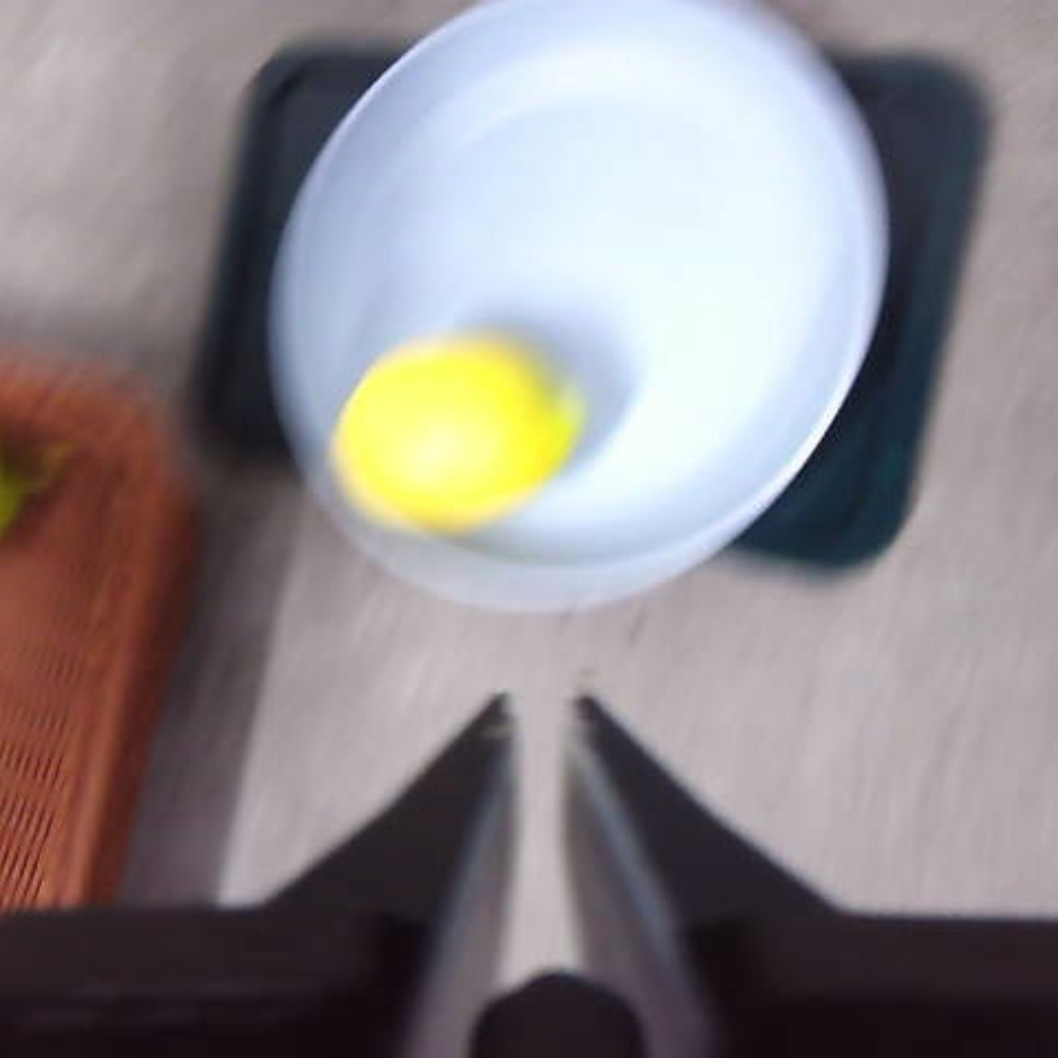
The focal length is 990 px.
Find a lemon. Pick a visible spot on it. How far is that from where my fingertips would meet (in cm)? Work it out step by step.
Where the fingertips would meet: pixel (550, 765), depth ≈ 12.3 cm
Lemon: pixel (452, 433), depth ≈ 28.9 cm
Ahead = object depth - fingertip depth = 28.9 - 12.3 = 16.6 cm
Right of the fingertips ≈ -2.7 cm
Down from the fingertips ≈ -5.7 cm
Straight-line distance = √(ahead² + right² + down²) = √(16.6² + (-2.7)² + (-5.7)²) = 17.8 cm
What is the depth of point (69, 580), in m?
0.41
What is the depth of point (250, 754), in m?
0.38
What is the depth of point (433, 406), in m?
0.29
